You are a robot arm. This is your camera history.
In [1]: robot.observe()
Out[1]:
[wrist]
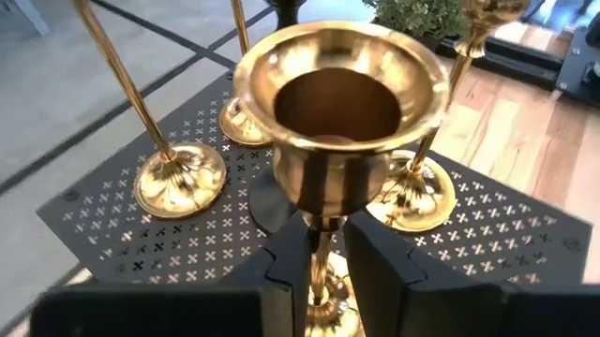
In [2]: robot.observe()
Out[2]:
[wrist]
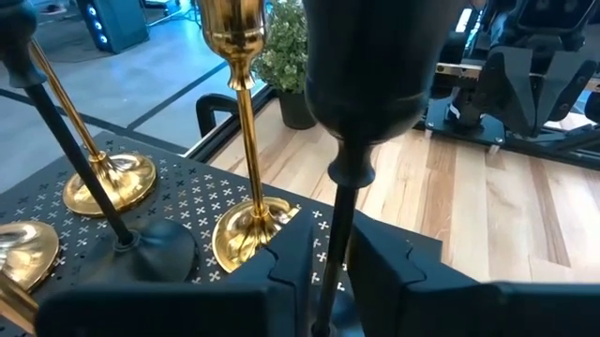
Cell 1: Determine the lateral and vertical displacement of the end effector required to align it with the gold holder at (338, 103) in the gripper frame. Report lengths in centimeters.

0.0 right, then 4.4 up

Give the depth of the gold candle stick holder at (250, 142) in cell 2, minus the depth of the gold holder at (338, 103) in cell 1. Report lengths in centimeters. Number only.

6.5

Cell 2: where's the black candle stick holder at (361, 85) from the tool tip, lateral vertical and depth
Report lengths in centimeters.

0.1 right, then 5.1 up, then 3.8 back

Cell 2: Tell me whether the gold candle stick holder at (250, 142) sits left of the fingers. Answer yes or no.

Yes.

